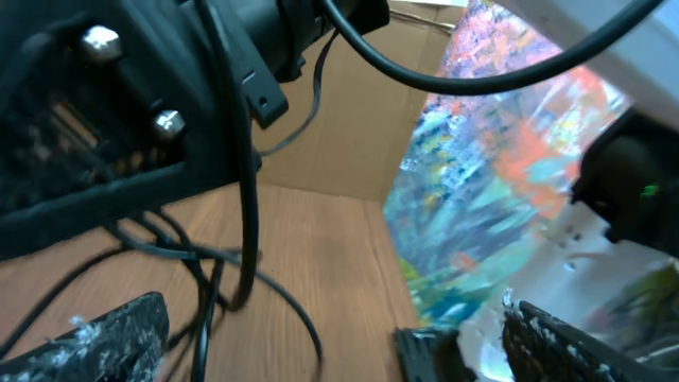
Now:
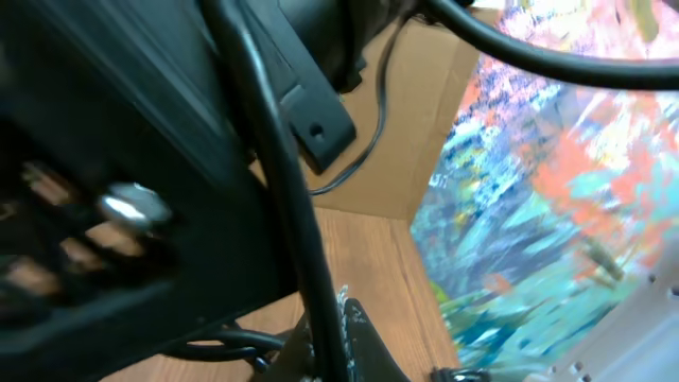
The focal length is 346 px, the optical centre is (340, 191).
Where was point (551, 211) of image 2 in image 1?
[512, 194]
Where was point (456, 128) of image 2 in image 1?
[425, 116]
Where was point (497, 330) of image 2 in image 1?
[463, 305]
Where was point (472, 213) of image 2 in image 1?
[440, 196]
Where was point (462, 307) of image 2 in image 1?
[431, 283]
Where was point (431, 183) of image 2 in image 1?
[402, 166]
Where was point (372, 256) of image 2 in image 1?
[346, 233]
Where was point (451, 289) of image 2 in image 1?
[421, 266]
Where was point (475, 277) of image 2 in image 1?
[443, 255]
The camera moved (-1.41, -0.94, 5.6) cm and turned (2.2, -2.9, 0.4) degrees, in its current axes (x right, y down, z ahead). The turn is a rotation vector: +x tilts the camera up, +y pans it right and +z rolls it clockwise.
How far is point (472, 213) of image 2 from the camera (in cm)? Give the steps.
Match in image 1: (440, 196)
Lens distortion: small
Without the rotation = (440, 196) rotated by (-2.2, 2.9, -0.4) degrees = (459, 209)
Parallax in x = 459 - 472 = -13 px
Pixels from centre = 459 - 340 = 119 px
Depth = (focal length * move right - pixels from centre * move ahead) / parallax = (346 * (-1.41) - 119 * 5.6) / (-13) = (-487.86 - 666.4) / (-13) = -1154.26 / (-13) = 88.8 cm
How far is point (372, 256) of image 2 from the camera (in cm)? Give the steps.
Match in image 1: (346, 233)
Lens distortion: small
Without the rotation = (346, 233) rotated by (-2.2, 2.9, -0.4) degrees = (364, 247)
Parallax in y = 247 - 256 = -9 px, too small to triangulate
Estimated depth ≈ 71.2 cm
